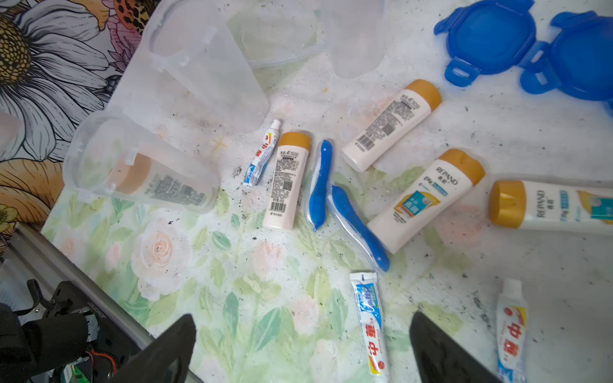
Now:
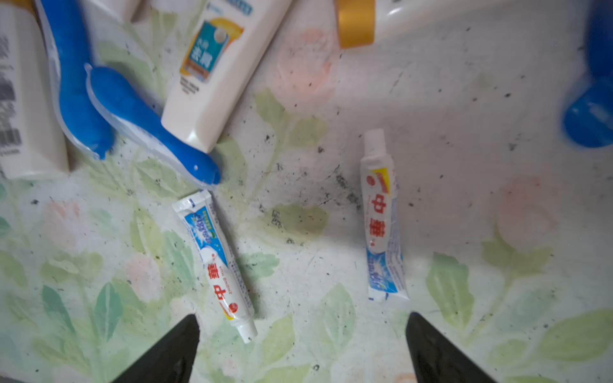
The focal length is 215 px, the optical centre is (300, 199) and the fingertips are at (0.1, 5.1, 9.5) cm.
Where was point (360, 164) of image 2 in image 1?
[498, 297]
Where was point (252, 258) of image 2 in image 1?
[393, 332]
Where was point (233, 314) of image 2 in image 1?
[380, 370]
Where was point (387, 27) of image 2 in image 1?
[530, 224]
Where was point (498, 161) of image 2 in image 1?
out of view
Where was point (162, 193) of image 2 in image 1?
[341, 263]
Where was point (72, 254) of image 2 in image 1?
[261, 279]
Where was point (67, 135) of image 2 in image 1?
[304, 213]
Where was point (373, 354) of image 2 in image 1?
out of view
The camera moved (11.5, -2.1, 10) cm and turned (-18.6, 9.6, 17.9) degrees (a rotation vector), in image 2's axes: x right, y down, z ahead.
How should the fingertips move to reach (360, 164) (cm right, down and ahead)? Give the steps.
Match in image 1: (498, 297)
Lens distortion: small
Without the rotation = (498, 297) rotated by (18.6, -9.6, -17.9) degrees = (440, 167)
Parallax in x = 440 - 360 = 80 px
Pixels from centre = 440 - 300 = 140 px
Depth = (focal length * move right - pixels from centre * move ahead) / parallax = (215 * 11.5 - 140 * 10) / 80 = (2472.5 - 1400) / 80 = 1072.5 / 80 = 13.4 cm
Right of the camera ~ 3.7 cm
Down from the camera ~ -2.0 cm
Offset = (right, down, depth) - fingertips = (3.7, -2.0, 13.4) - (0.1, 5.1, 9.5) = (3.6, -7.1, 3.9) cm
Would the fingertips close on that exact spot? no
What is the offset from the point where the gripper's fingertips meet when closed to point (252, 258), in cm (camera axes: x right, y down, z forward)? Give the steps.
Match in image 1: (393, 332)
Lens distortion: small
Without the rotation = (393, 332) rotated by (18.6, -9.6, -17.9) degrees = (366, 222)
Parallax in x = 366 - 252 = 114 px
Pixels from centre = 366 - 300 = 66 px
Depth = (focal length * move right - pixels from centre * move ahead) / parallax = (215 * 11.5 - 66 * 10) / 114 = (2472.5 - 660) / 114 = 1812.5 / 114 = 15.9 cm
Right of the camera ~ -3.6 cm
Down from the camera ~ 4.0 cm
Offset = (right, down, depth) - fingertips = (-3.6, 4.0, 15.9) - (0.1, 5.1, 9.5) = (-3.7, -1.1, 6.4) cm
Would the fingertips close on that exact spot? no
